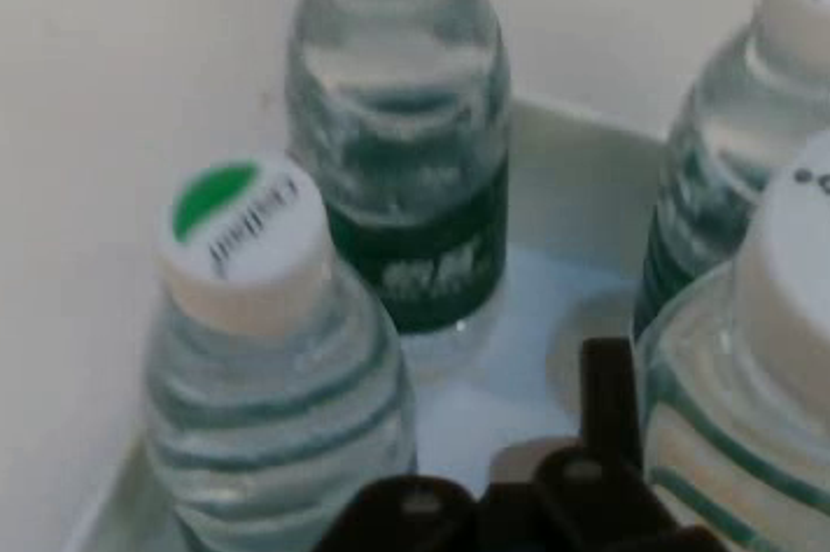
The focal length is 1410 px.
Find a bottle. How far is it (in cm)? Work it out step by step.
Pixel: (278, 387)
Edges: (147, 434), (393, 327)
Span in pixels = √((393 - 147)² + (434 - 327)²) = 268 px
Actual span ≈ 5.5 cm
Distance = focal length · actual span / span in pixels = 1410 · 5.5 / 268 = 28.9 cm
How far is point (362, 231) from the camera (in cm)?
37.6
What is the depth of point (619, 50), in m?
0.541
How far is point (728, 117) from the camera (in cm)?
33.0
